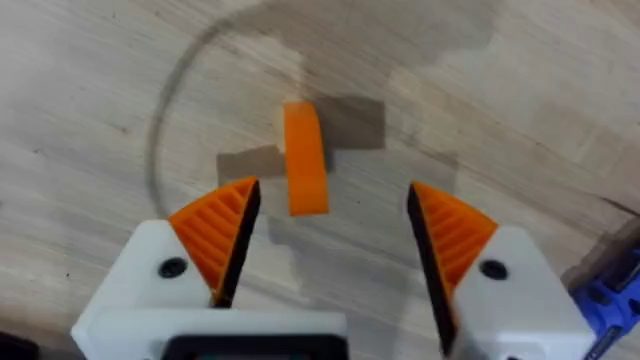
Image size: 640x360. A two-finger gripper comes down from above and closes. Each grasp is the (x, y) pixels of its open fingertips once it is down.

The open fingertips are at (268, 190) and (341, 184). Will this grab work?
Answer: Yes

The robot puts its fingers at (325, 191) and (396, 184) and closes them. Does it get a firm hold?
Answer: No

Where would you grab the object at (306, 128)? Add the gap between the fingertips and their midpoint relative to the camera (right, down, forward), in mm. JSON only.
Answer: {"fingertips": [[265, 158], [341, 155]], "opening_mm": 41, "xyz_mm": [-11, -9, 196]}

